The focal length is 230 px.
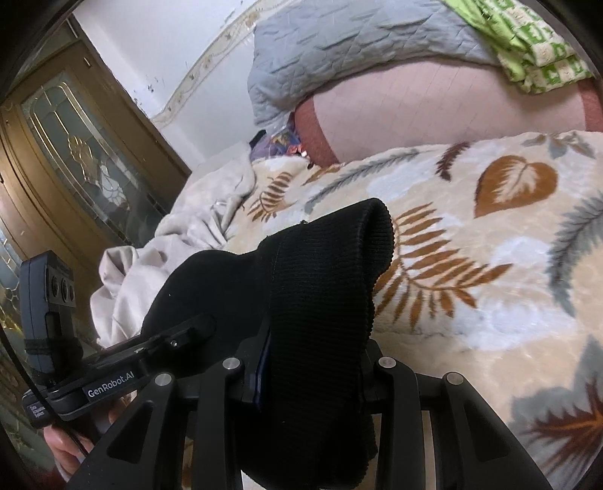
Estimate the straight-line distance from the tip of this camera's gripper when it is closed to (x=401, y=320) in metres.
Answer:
0.098

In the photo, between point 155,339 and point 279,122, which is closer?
point 155,339

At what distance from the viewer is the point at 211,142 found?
102.9cm

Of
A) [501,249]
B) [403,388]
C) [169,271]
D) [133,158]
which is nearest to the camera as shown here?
[403,388]

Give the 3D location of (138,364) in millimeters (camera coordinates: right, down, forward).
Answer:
(-93, 58, 93)

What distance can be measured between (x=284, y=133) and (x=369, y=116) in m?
0.236

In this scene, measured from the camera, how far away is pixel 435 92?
0.979 feet

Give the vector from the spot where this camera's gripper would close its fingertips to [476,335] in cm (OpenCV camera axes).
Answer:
(12.9, 2.2, 0.7)

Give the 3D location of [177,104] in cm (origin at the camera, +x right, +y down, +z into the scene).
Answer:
(-67.6, -80.3, 86.4)

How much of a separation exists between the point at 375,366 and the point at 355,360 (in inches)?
0.43

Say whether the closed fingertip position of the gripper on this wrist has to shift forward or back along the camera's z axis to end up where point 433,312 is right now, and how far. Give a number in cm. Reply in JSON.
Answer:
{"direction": "forward", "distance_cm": 4.1}

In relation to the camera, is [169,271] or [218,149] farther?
[218,149]

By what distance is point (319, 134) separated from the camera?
489mm

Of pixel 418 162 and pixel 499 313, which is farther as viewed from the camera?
pixel 418 162

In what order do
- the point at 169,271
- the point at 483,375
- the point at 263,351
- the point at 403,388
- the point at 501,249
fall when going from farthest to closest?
the point at 169,271
the point at 501,249
the point at 483,375
the point at 263,351
the point at 403,388

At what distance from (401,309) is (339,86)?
1.549ft

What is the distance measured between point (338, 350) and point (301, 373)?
0.017 metres

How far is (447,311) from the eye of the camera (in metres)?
0.163

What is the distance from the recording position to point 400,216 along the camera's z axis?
267 mm

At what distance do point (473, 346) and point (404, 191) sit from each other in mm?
226

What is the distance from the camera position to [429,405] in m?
0.064

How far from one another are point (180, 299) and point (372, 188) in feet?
0.984

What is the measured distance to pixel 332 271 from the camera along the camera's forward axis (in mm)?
88

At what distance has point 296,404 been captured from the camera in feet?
0.248

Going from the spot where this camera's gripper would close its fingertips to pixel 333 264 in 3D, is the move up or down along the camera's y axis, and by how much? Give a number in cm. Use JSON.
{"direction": "up", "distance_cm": 3.5}

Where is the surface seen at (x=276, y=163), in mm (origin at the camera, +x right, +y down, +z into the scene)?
(-80, -251, 563)

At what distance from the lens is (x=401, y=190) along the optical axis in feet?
0.977
